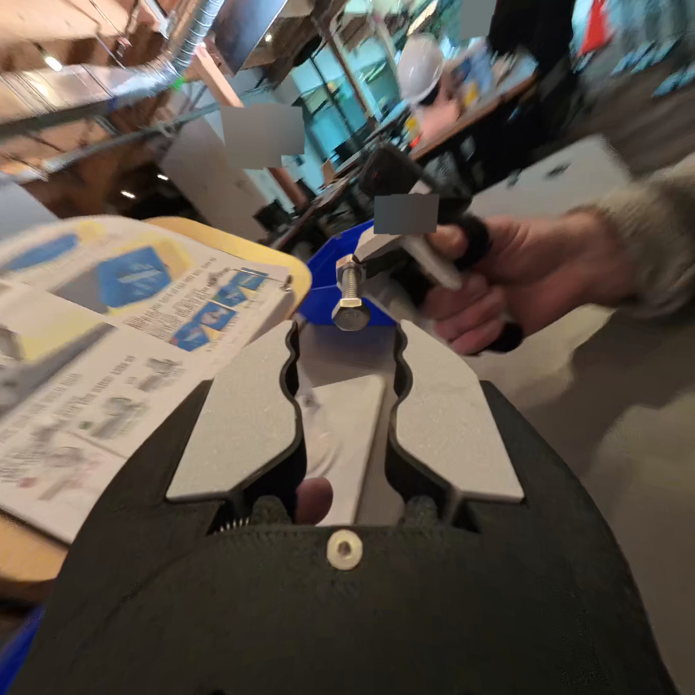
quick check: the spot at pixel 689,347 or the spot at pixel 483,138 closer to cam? The spot at pixel 689,347
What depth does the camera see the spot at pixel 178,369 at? Around 0.255m
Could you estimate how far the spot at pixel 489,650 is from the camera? Around 0.039m
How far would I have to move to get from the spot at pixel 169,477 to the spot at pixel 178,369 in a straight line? Around 0.220m
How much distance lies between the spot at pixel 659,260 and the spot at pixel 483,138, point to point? Around 1.918m
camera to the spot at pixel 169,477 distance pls Around 0.064m
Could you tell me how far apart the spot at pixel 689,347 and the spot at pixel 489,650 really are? Around 0.299m
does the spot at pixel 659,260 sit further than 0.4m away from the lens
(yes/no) No
